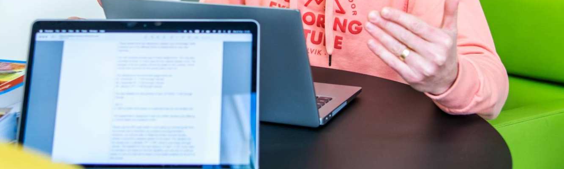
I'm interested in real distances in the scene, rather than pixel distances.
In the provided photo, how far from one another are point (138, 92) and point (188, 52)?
8cm

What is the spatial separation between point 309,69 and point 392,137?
163 millimetres

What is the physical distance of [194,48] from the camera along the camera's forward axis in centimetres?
85

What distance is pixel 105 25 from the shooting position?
0.87 m

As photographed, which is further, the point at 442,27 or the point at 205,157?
the point at 442,27

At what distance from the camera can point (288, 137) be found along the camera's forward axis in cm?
102

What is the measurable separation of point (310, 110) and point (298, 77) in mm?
60

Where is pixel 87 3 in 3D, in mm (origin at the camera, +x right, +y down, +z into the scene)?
(-791, -330, 2777)

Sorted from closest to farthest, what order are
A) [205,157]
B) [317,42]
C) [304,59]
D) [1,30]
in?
1. [205,157]
2. [304,59]
3. [317,42]
4. [1,30]

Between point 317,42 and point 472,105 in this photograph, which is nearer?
point 472,105

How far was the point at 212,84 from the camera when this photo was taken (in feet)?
2.75

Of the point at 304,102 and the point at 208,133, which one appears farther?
the point at 304,102

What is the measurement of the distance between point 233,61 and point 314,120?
0.78ft

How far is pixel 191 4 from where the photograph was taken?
996mm

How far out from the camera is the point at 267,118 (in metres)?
1.08

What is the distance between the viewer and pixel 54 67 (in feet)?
2.83

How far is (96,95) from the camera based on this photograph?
84cm

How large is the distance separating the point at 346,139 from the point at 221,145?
0.84 feet

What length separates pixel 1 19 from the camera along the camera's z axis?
272 centimetres

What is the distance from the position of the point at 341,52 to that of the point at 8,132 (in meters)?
0.84

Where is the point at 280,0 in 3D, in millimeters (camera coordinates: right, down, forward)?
(-4, -201, 1639)

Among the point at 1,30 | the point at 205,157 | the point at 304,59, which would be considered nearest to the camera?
the point at 205,157

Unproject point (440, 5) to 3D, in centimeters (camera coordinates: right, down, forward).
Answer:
(31, -16, 138)
